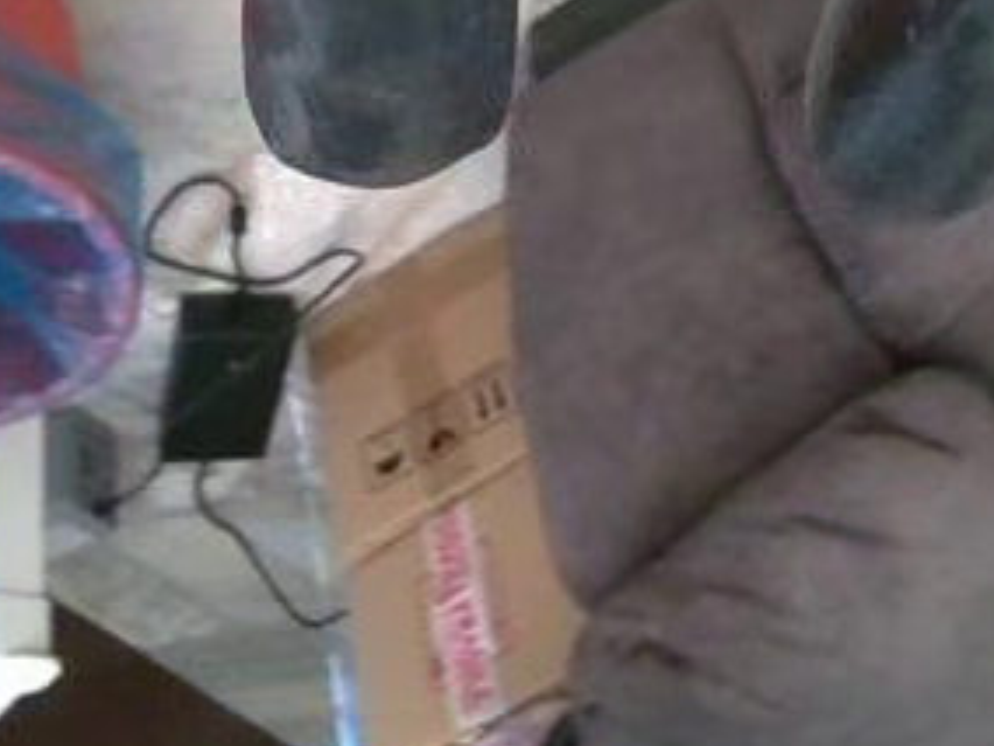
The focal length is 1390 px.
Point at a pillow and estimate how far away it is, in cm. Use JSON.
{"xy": [894, 642], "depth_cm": 69.3}
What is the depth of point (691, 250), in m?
0.84
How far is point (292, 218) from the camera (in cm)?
116.2
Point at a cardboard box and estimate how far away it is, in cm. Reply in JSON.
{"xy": [463, 618], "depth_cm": 103.0}
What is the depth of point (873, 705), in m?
0.71
